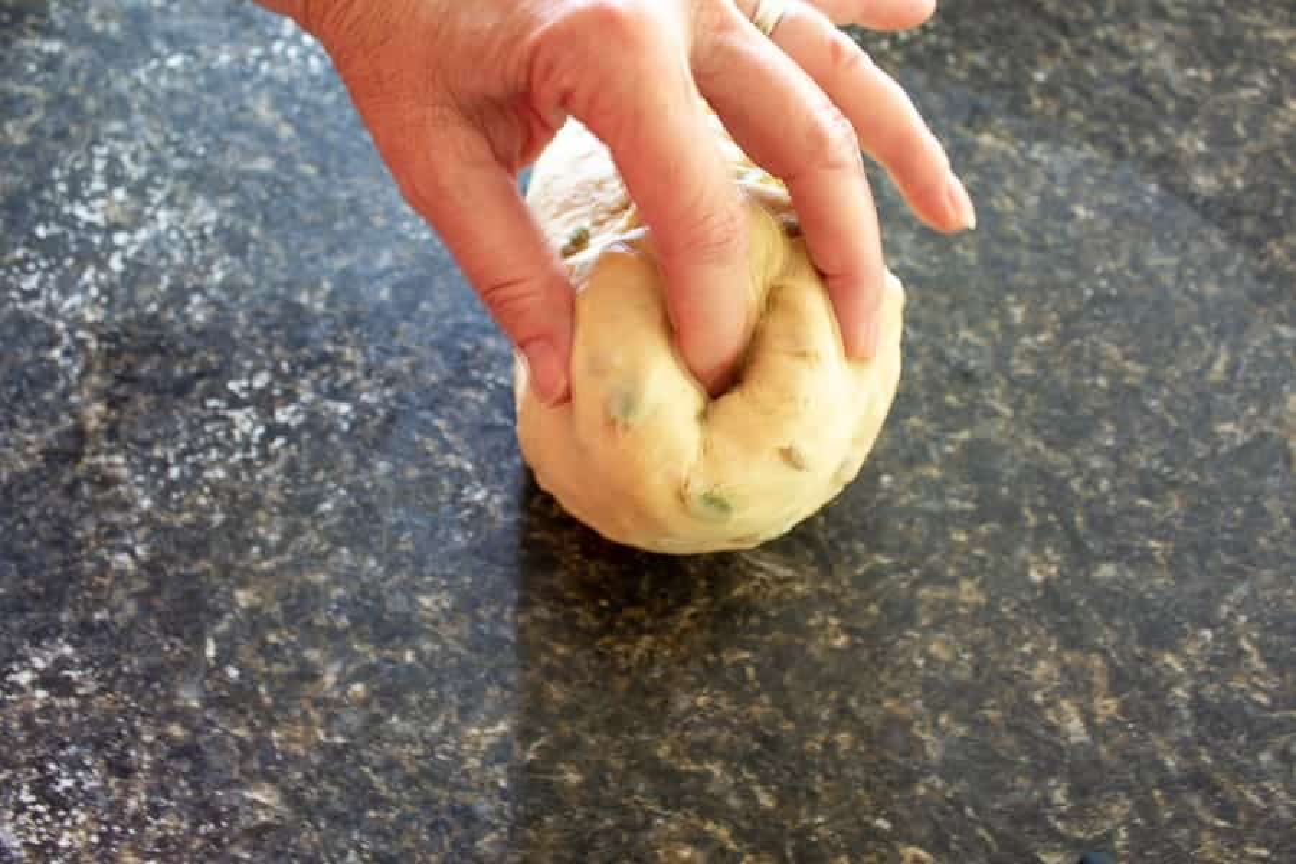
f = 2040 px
**Question:** the depth at the bread dough near [653, 398] in centimetres? Answer in JSON.
**Answer:** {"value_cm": 51.3}

**Question:** Need depth of the surface at [323, 121] from the camera. Use centimetres. Answer in JSON.
**Answer:** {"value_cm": 67.6}

**Question:** From where this photo was taken, how far away is the surface at [13, 585] in centimetres? Answer in JSON.
**Answer:** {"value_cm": 56.8}

**Question:** what is distance of the surface at [182, 350] to the camera
Use centimetres. Answer in JSON.
**Answer:** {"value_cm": 61.4}

**Question:** Give me the depth of the surface at [612, 467]. Use centimetres. Answer in JSON.
**Answer:** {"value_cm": 52.1}

**Question:** Distance between the bread dough near [653, 398] and the surface at [13, 585] please
Use centimetres. Answer in JSON.
**Answer:** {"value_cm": 19.3}

**Question:** What is the distance between the surface at [612, 467] and the surface at [182, 350], measured point to point in centimetres? Answer in JSON.
**Answer:** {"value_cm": 16.4}

